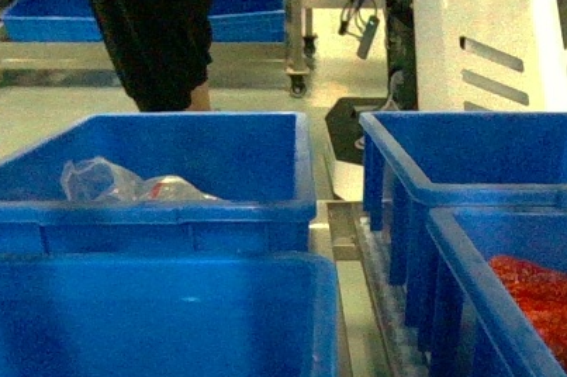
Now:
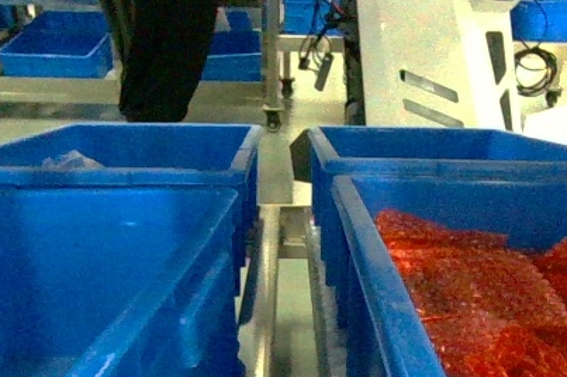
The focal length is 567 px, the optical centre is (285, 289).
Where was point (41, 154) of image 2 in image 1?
[61, 155]
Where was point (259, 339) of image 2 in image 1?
out of view
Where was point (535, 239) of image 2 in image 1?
out of view
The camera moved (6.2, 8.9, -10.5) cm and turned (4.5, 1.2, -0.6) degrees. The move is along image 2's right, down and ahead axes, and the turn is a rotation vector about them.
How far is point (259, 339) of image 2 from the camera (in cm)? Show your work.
Match in image 1: out of view, so can't triangulate
Estimated depth ≈ 57.1 cm
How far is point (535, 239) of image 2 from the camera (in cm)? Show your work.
Match in image 1: out of view, so can't triangulate
Estimated depth ≈ 61.1 cm
